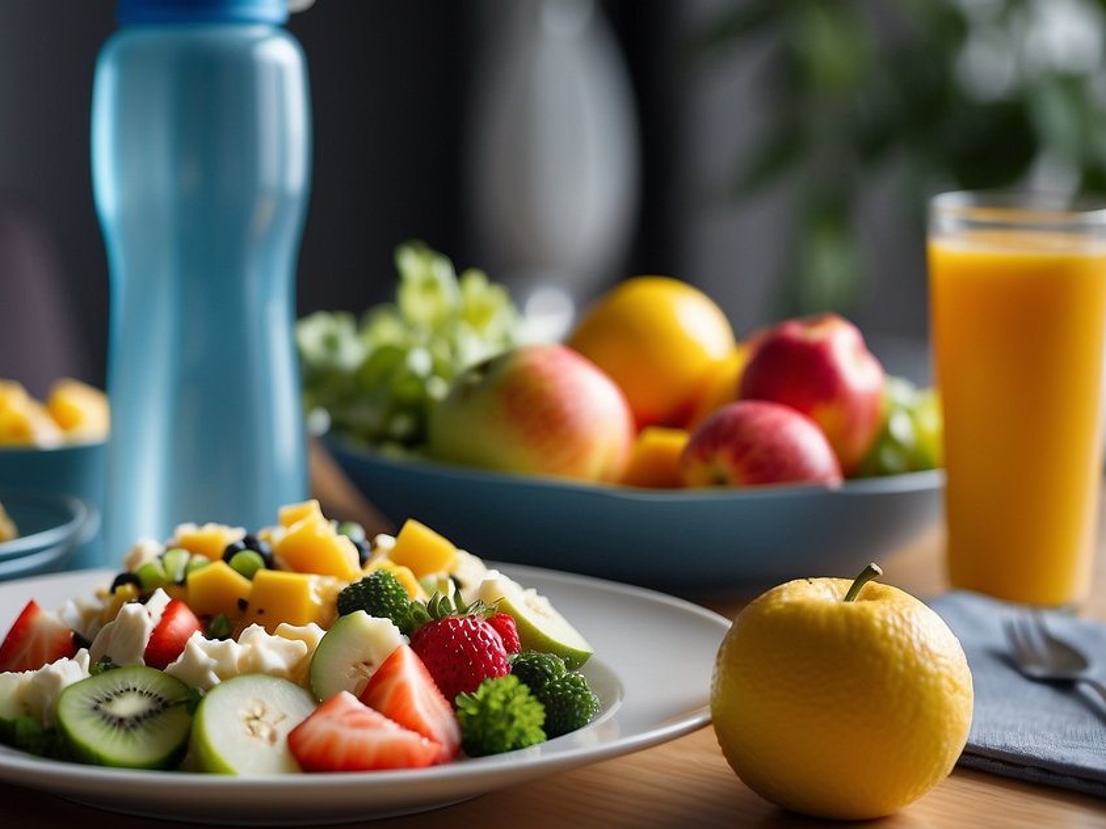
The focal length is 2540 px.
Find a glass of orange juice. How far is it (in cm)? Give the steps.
Pixel: (1024, 386)
Endpoints: (1024, 194), (1024, 602)
Size in the image = 602 − 194 = 408 px
Physical size ≈ 14.8 cm
Distance = focal length × physical size ÷ size in the image = 2540 × 14.8 ÷ 408 = 92.1 cm
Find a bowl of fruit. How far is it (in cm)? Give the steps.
Pixel: (627, 432)
Endpoints: (307, 383), (942, 479)
Size in the image = √((942 − 307)² + (479 − 383)²) = 642 px
Physical size ≈ 24.4 cm
Distance = focal length × physical size ÷ size in the image = 2540 × 24.4 ÷ 642 = 96.5 cm
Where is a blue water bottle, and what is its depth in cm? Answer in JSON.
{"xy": [202, 217], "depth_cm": 90.3}
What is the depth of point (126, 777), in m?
0.67
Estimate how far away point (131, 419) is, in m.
0.91
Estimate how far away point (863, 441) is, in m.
0.97
